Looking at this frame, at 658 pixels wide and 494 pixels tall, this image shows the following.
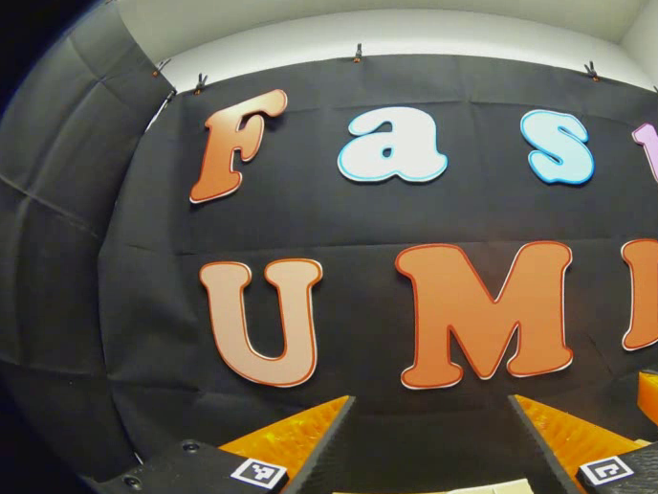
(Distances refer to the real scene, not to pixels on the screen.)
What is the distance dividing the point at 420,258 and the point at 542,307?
27.7 centimetres

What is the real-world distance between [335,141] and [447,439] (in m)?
0.797

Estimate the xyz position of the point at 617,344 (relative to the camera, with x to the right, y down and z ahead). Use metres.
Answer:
(0.616, 0.253, 0.417)

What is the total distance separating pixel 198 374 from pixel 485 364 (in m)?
0.662

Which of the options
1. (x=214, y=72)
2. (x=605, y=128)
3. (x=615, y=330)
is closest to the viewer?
(x=615, y=330)

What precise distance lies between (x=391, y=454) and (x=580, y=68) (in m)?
1.443

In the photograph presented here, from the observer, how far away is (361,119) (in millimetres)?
695

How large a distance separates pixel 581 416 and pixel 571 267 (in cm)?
41.0

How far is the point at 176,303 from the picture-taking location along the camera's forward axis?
691 millimetres

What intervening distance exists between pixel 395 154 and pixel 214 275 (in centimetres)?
51.5

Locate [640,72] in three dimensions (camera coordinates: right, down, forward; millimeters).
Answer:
(1208, -928, 568)

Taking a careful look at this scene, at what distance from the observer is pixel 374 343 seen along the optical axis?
555 millimetres

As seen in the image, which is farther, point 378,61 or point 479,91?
point 378,61

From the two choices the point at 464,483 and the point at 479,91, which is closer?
the point at 464,483

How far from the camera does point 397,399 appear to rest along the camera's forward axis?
0.521 metres

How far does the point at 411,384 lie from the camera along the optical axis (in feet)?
1.684

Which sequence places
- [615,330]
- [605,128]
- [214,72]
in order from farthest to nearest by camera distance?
1. [214,72]
2. [605,128]
3. [615,330]

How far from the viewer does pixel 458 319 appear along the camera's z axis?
51.9cm

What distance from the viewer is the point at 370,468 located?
1.680ft

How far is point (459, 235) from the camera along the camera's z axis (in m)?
0.561

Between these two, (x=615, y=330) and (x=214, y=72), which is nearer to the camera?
(x=615, y=330)

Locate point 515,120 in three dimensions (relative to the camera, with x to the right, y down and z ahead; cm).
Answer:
(44.0, -37.7, 60.3)

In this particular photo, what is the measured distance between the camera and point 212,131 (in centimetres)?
81.8
